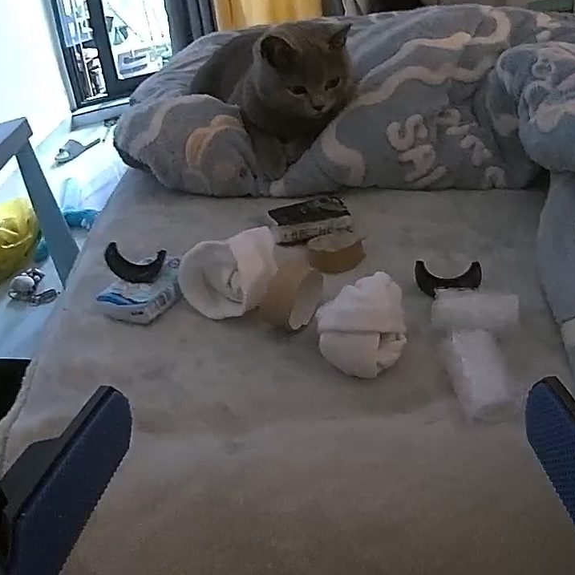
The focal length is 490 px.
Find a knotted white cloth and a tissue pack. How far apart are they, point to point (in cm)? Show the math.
Knotted white cloth: pixel (362, 330), depth ≈ 28.8 cm
Tissue pack: pixel (138, 297), depth ≈ 36.1 cm
Gap across the image ≈ 16.7 cm
Depth gap = 36.1 - 28.8 = 7.3 cm
Distance = √(gap across the image² + depth gap²) = √(16.7² + 7.3²) = 18.2 cm
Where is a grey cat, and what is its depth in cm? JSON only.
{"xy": [286, 93], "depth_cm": 48.8}
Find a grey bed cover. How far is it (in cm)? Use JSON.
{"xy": [247, 463], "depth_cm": 25.4}
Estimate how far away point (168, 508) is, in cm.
23.1
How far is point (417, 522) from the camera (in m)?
0.221
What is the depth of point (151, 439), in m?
0.269
